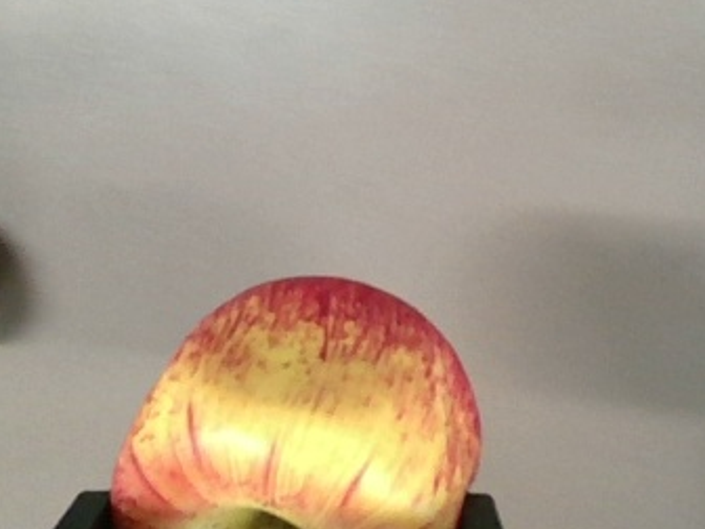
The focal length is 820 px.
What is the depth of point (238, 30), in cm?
30.8
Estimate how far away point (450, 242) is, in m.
0.307
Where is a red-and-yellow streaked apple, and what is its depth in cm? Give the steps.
Location: (296, 464)
Opposite edges: (126, 441), (456, 522)
Size in pixels = sqrt((456 - 126)^2 + (522 - 441)^2) = 340 px
Real size: about 5.9 cm
Distance = focal length * real size / size in pixels = 820 * 5.9 / 340 = 14.2 cm
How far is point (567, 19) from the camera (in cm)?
27.6
